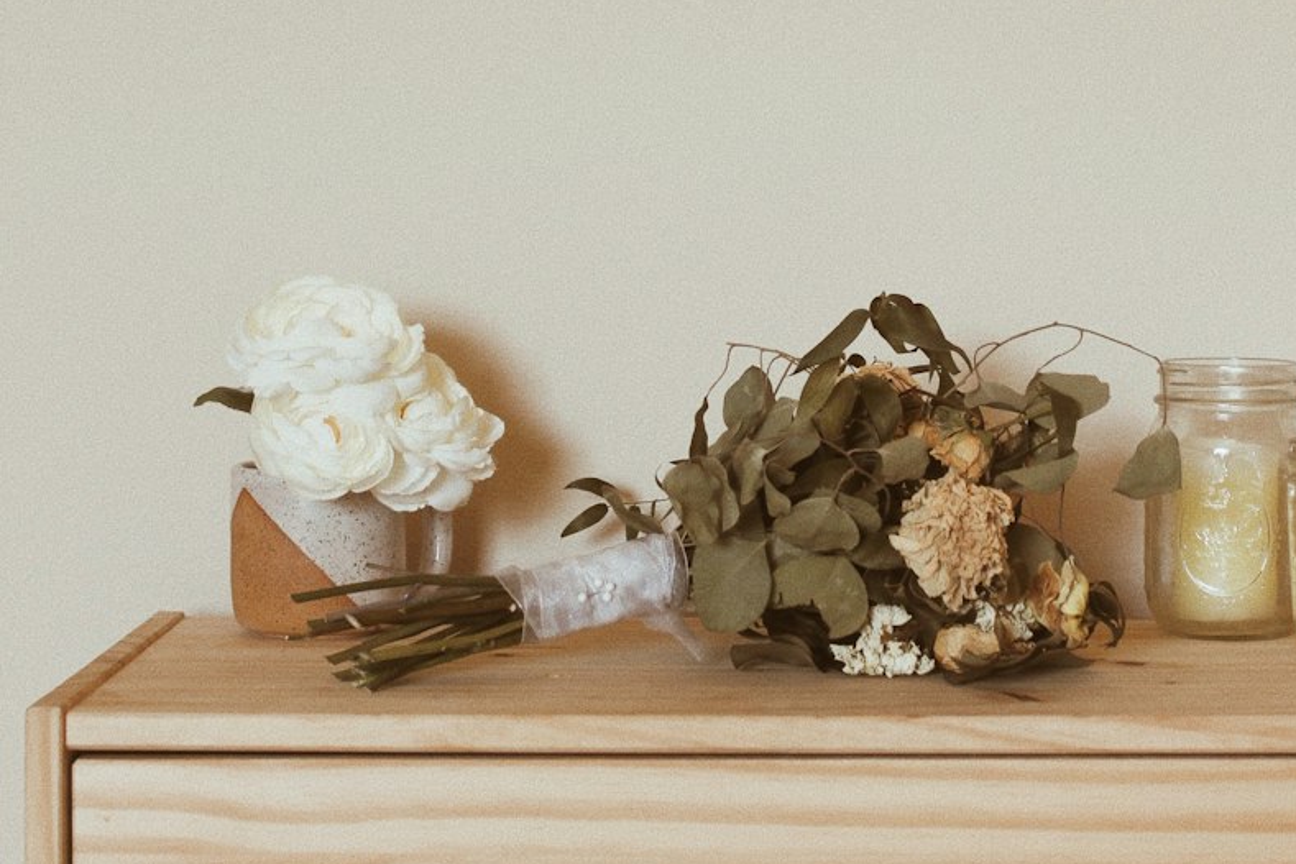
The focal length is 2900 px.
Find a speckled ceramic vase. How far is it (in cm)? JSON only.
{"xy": [314, 547], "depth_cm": 127.1}
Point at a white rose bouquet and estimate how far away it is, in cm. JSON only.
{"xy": [353, 399], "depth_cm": 125.5}
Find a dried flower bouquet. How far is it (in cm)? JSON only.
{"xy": [850, 513], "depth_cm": 117.9}
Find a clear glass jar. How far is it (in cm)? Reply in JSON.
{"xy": [1224, 498], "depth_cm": 129.1}
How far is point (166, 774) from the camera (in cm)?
113.1
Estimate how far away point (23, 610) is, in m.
1.376
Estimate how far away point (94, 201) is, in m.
1.371
